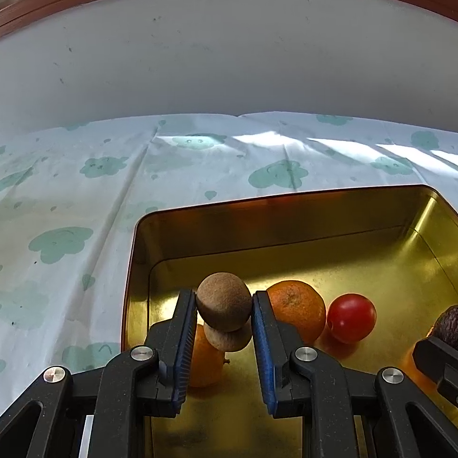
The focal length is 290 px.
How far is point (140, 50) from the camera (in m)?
0.46
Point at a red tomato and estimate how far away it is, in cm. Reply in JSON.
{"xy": [352, 317], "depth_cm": 14.9}
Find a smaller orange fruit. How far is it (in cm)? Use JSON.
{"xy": [205, 363], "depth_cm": 13.5}
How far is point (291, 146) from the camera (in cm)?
33.7
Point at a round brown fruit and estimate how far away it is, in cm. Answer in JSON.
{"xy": [223, 303], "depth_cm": 10.8}
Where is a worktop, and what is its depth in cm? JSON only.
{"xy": [42, 196], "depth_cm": 28.8}
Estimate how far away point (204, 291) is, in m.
0.11
